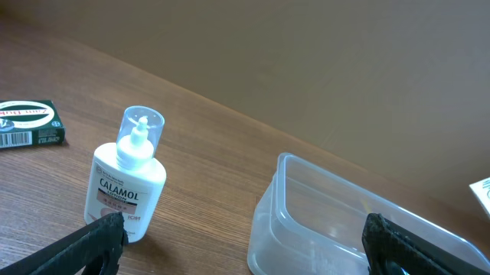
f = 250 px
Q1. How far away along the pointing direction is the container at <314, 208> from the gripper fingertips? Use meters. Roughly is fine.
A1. About 0.21 m.

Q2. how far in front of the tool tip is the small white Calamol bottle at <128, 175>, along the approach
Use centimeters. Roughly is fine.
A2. About 9 cm.

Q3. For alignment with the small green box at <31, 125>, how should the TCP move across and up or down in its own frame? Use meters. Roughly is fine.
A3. Left by 0.24 m; down by 0.04 m.

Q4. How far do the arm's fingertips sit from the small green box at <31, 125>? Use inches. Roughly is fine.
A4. About 12 in.

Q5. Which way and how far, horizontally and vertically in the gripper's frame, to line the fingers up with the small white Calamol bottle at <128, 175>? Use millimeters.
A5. Left by 91 mm; down by 39 mm.

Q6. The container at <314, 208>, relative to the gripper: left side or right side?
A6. Right.

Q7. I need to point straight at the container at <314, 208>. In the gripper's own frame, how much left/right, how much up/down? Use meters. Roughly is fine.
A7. Right by 0.10 m; down by 0.18 m.

